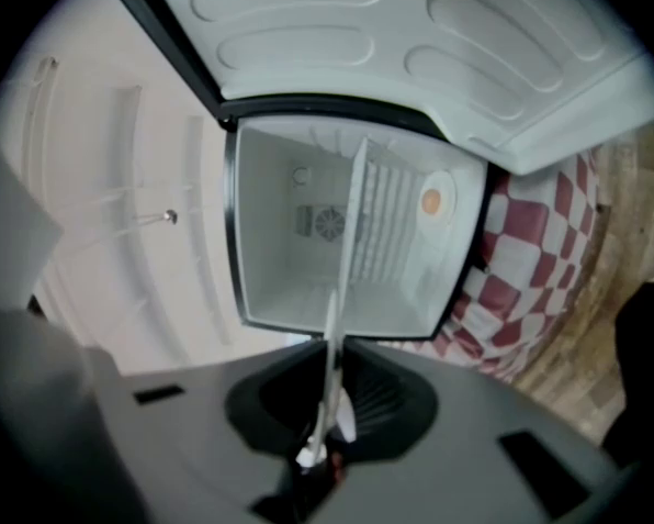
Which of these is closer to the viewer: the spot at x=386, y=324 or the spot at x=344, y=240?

The spot at x=386, y=324 is nearer the lens.

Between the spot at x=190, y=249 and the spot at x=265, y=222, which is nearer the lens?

The spot at x=265, y=222 is nearer the lens.

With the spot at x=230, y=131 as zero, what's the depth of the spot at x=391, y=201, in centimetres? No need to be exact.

Close to 22cm.

